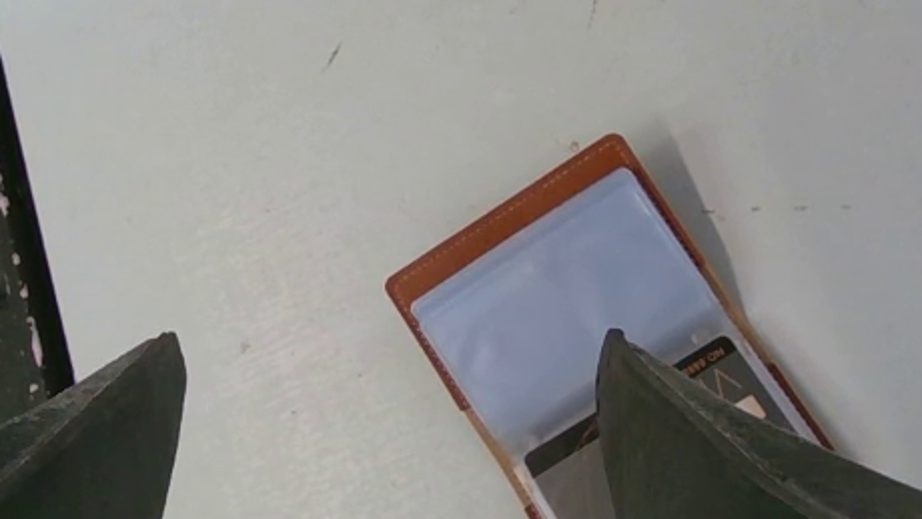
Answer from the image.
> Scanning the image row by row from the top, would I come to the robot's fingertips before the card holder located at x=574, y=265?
no
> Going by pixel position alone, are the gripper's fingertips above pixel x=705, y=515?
yes
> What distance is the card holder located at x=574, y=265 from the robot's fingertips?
17.8 centimeters
